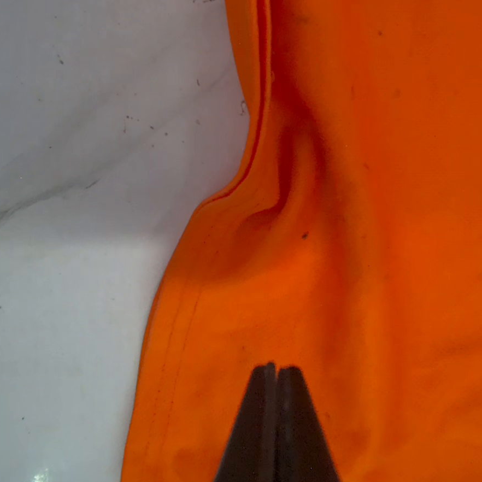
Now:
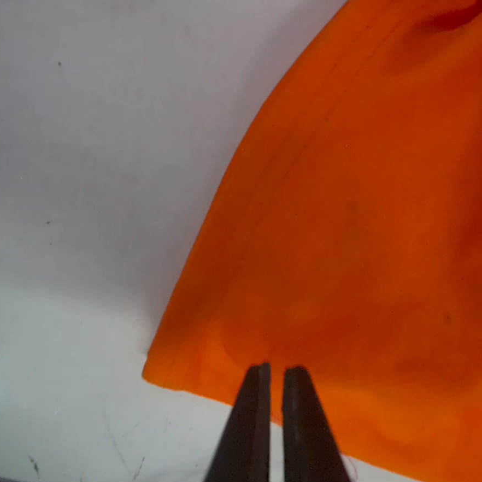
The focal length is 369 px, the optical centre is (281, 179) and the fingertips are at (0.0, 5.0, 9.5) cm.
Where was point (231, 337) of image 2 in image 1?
[180, 465]
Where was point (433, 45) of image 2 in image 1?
[259, 234]
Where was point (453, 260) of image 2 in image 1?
[322, 371]
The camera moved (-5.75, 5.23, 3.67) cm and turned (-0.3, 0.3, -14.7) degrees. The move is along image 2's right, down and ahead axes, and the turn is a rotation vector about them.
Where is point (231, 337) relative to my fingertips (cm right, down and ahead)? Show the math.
Match in image 1: (180, 465)
Lens distortion: small
Without the rotation = (180, 465) rotated by (0.3, -0.3, 14.7) degrees = (109, 427)
Shift in x = 109 - 231 = -122 px
Pixels from centre = 109 - 281 = -172 px
Depth = (focal length * move right - pixels from centre * move ahead) / shift = (369 * (-5.75) - (-172) * 3.67) / (-122) = (-2121.75 - (-631.24)) / (-122) = -1490.51 / (-122) = 12.2 cm
Right of the camera ≈ -1.6 cm
Down from the camera ≈ 4.9 cm
From the fingertips = (right, down, depth) - fingertips = (-1.6, 4.9, 12.2) - (0.0, 5.0, 9.5) = (-1.6, -0.1, 2.7) cm
Is that point where the fingertips would close? no
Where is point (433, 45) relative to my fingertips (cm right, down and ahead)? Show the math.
Match in image 1: (259, 234)
Lens distortion: small
Without the rotation = (259, 234) rotated by (0.3, -0.3, 14.7) degrees = (244, 224)
Shift in x = 244 - 433 = -189 px
Pixels from centre = 244 - 281 = -37 px
Depth = (focal length * move right - pixels from centre * move ahead) / shift = (369 * (-5.75) - (-37) * 3.67) / (-189) = (-2121.75 - (-135.79)) / (-189) = -1985.96 / (-189) = 10.5 cm
Right of the camera ≈ 4.3 cm
Down from the camera ≈ -3.6 cm
From the fingertips = (right, down, depth) - fingertips = (4.3, -3.6, 10.5) - (0.0, 5.0, 9.5) = (4.3, -8.6, 1.0) cm
Is that point where the fingertips would close? no
